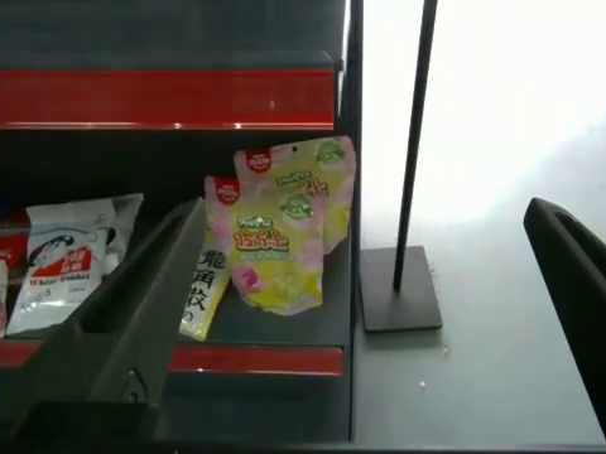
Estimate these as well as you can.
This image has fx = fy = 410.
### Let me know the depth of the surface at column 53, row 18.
approx. 38.6cm

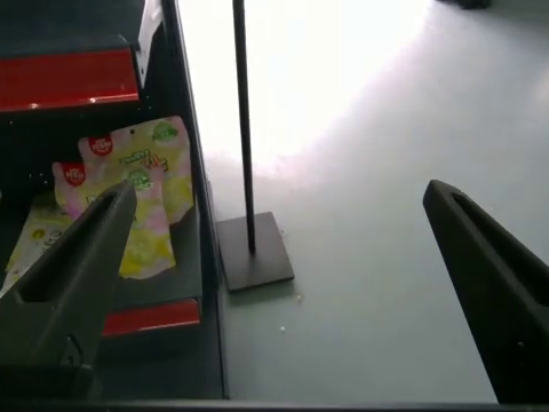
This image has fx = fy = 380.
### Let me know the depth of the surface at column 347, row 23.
approx. 238.1cm

